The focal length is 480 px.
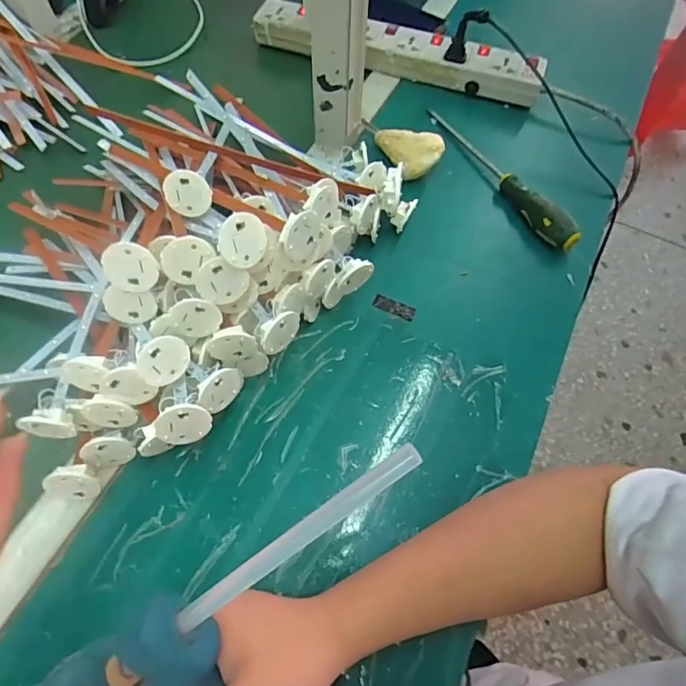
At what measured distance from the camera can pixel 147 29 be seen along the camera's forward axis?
27.86 inches

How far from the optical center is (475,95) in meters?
0.632

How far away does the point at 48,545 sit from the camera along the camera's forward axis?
14.41 inches

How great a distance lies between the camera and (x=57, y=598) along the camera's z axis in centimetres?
34.7

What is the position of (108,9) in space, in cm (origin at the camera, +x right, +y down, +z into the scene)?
(-33.9, -48.3, 69.5)

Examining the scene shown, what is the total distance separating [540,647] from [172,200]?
111.8 centimetres

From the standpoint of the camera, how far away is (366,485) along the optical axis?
0.225m

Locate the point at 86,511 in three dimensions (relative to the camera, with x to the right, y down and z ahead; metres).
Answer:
(-0.201, 0.132, 0.377)

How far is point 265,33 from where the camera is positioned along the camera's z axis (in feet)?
2.201

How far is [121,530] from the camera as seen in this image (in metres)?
0.370

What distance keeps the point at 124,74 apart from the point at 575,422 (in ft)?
3.962

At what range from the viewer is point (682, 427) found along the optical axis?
1.252m

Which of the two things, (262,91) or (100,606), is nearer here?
(100,606)

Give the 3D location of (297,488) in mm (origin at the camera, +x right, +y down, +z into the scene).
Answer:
(-37, 119, 394)

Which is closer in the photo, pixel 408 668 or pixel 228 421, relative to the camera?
pixel 408 668

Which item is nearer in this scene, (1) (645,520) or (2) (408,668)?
(1) (645,520)

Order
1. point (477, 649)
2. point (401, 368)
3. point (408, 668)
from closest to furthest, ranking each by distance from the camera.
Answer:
point (408, 668) → point (401, 368) → point (477, 649)

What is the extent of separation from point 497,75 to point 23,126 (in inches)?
22.56

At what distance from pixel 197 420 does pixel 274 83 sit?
1.934 feet

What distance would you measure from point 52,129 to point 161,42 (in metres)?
0.237

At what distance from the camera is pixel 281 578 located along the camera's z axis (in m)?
0.361

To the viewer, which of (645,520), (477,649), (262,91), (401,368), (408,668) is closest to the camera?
(645,520)

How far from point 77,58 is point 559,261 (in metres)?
0.659
